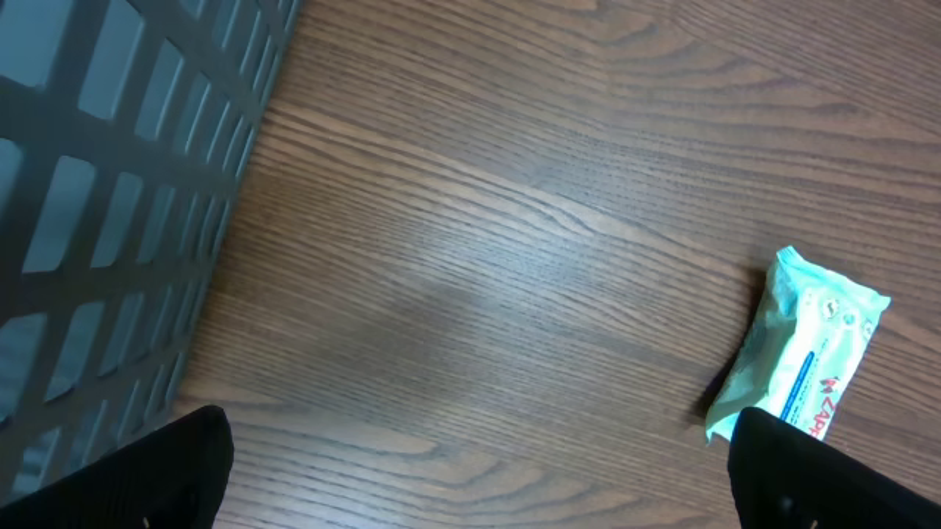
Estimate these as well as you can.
Question: Is the packet within a radius of 0.1 m around the gripper fingertips? (yes/no)
Answer: no

